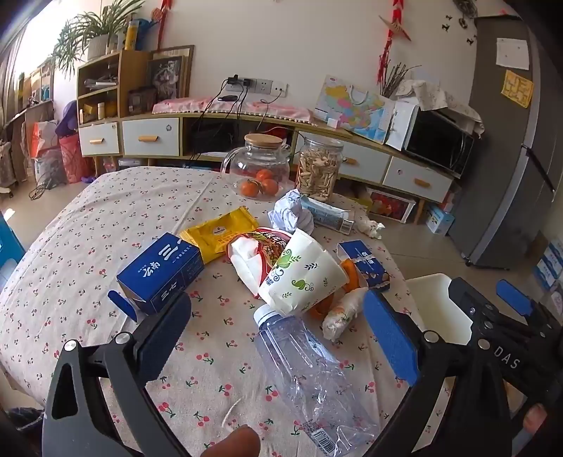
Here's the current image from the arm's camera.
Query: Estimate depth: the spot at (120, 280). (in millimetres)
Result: roughly 198 mm
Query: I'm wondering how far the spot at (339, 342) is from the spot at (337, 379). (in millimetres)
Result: roughly 49 mm
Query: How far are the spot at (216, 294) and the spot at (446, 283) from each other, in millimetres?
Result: roughly 559 mm
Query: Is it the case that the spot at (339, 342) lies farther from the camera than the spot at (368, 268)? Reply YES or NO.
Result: NO
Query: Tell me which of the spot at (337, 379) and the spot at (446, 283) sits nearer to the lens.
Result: the spot at (337, 379)
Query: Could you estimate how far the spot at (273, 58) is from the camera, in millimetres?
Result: roughly 899 mm
